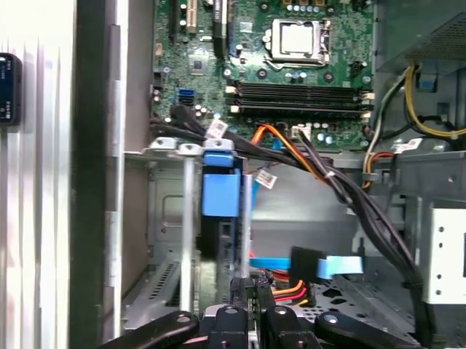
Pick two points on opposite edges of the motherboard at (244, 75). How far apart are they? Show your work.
True size ≈ 24.3 cm
Opposite edges: (153, 75), (371, 75)
Size in pixels = 371 - 153 = 218 px
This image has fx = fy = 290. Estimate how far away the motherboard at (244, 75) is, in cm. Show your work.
Distance from the camera = focal length · true size / size in pixels = 290 · 24.3 / 218 = 32.3 cm
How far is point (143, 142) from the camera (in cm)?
28.6
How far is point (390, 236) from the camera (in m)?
0.232
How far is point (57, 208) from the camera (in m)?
0.333
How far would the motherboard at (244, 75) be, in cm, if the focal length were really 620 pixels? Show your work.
Distance from the camera = focal length · true size / size in pixels = 620 · 24.3 / 218 = 69.1 cm
